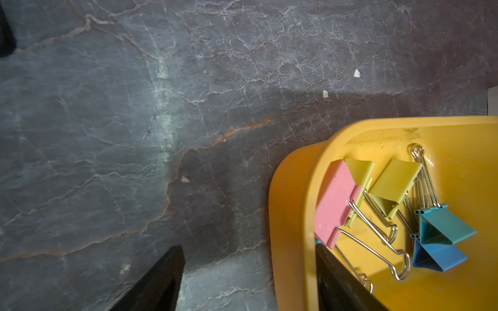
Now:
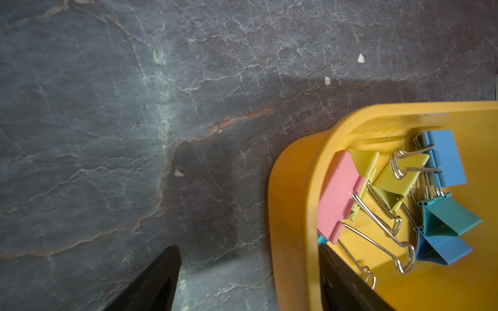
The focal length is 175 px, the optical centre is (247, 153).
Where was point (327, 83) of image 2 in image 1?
[325, 96]
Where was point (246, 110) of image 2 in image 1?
[248, 120]
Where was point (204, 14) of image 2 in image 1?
[211, 33]
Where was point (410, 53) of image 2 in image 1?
[403, 68]
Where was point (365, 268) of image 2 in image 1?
[362, 275]
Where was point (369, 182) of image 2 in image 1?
[366, 190]
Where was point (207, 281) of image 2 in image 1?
[209, 284]
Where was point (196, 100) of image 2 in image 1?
[203, 111]
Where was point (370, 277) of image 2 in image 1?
[367, 284]
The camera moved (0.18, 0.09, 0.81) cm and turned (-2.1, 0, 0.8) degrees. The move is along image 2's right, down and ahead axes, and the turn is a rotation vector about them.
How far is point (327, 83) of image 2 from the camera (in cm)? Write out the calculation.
Same point in image 1: (325, 96)
Lens distortion: small
Corrected for the turn = (325, 96) rotated by (2.1, 0, -0.8) degrees = (325, 88)
Shift in y = 88 - 83 = 5 px, too small to triangulate
Estimated depth: about 15.9 cm
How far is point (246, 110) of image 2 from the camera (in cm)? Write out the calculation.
Same point in image 1: (248, 120)
Lens distortion: small
Corrected for the turn = (248, 120) rotated by (2.1, 0, -0.8) degrees = (247, 113)
Shift in y = 113 - 110 = 3 px, too small to triangulate
Estimated depth: about 13.4 cm
